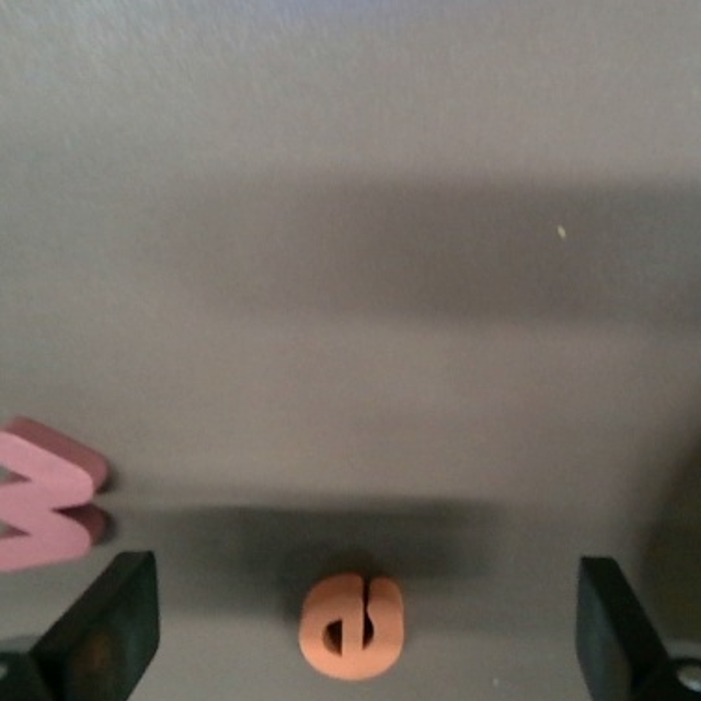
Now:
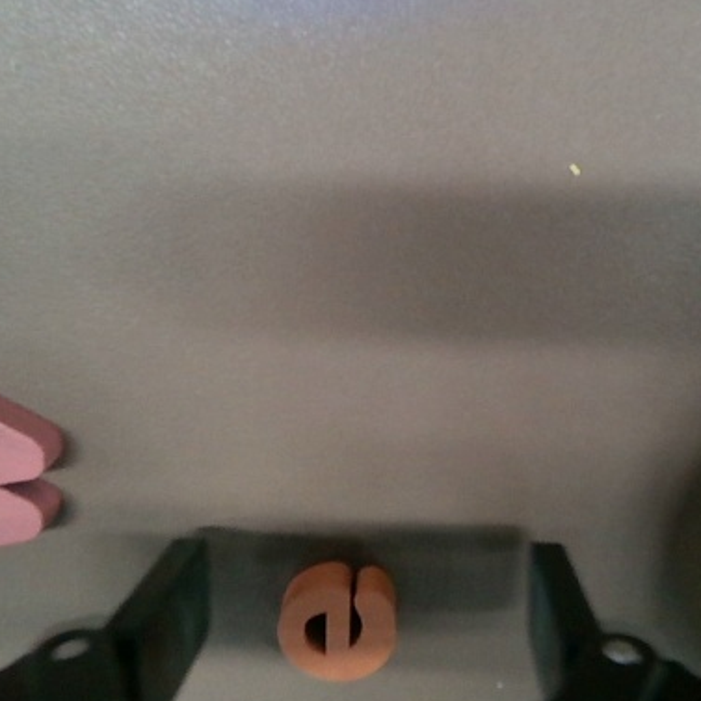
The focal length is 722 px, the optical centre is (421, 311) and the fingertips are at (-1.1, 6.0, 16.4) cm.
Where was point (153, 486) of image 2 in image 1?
[188, 502]
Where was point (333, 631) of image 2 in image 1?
[348, 635]
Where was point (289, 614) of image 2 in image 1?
[308, 621]
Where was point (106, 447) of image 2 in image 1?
[147, 470]
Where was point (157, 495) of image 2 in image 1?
[191, 510]
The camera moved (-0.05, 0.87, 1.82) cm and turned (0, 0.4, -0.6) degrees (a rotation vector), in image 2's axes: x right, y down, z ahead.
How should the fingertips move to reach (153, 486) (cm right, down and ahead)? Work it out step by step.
In image 1: (188, 502)
Lens distortion: small
Corrected for the turn = (188, 502) rotated by (0, -0.4, 0.6) degrees = (180, 500)
Parallax in x = 180 - 153 = 27 px
Pixels from centre = 180 - 421 = -241 px
Depth = (focal length * move right - pixels from centre * move ahead) / parallax = (722 * (-0.05) - (-241) * 1.82) / 27 = (-36.1 - (-438.62)) / 27 = 402.52 / 27 = 14.9 cm
Right of the camera = (x - centre x) * depth / focal length = (153 - 421) * 14.9 / 722 = -5.5 cm
Down from the camera = (y - centre y) * depth / focal length = (486 - 311) * 14.9 / 722 = 3.6 cm
From the fingertips = (right, down, depth) - fingertips = (-5.5, 3.6, 14.9) - (-1.1, 6.0, 16.4) = (-4.4, -2.4, -1.5) cm
Would closing now pinch that exact spot? no
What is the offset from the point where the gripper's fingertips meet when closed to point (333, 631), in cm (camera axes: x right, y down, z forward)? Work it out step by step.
In image 1: (348, 635)
Lens distortion: small
Corrected for the turn = (348, 635) rotated by (0, -0.4, 0.6) degrees = (340, 634)
Parallax in x = 340 - 333 = 7 px, too small to triangulate
Depth by eye: about 15.3 cm
Right of the camera = (x - centre x) * depth / focal length = (333 - 421) * 15.3 / 722 = -1.9 cm
Down from the camera = (y - centre y) * depth / focal length = (631 - 311) * 15.3 / 722 = 6.8 cm
From the fingertips = (right, down, depth) - fingertips = (-1.9, 6.8, 15.3) - (-1.1, 6.0, 16.4) = (-0.8, 0.8, -1.1) cm
Would closing now pinch that exact spot? yes
